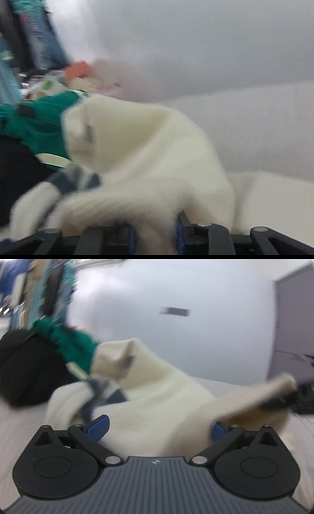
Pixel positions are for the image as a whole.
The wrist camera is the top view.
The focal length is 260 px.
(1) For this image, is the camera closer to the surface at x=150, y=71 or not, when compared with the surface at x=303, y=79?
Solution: no
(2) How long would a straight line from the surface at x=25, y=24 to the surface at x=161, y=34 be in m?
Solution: ~1.02 metres
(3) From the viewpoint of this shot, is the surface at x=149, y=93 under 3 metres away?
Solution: yes
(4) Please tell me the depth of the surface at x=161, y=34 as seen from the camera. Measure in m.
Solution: ~1.83 metres
